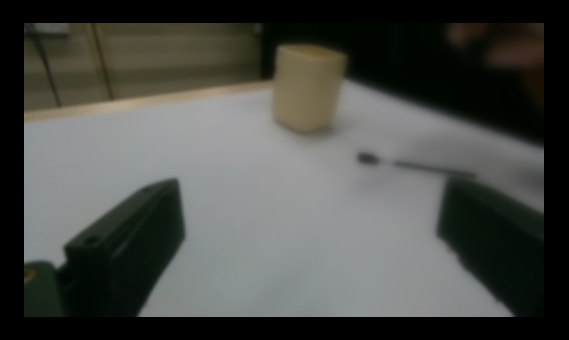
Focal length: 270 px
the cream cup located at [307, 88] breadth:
9.8 cm
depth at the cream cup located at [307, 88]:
35.9 cm
